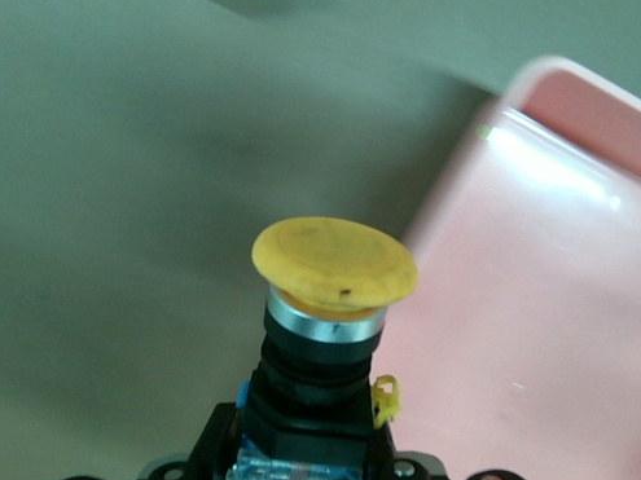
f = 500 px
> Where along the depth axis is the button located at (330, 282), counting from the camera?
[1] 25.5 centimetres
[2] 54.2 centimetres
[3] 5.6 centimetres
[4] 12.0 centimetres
4
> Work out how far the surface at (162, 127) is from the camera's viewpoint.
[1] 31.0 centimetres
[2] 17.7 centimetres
1
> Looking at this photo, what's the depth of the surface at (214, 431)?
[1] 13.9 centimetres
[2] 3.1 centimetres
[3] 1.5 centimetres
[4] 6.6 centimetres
1
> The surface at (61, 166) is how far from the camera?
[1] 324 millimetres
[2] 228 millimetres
1
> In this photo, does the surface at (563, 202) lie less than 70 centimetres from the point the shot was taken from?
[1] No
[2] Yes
2
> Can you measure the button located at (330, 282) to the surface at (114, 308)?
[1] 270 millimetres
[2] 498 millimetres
1
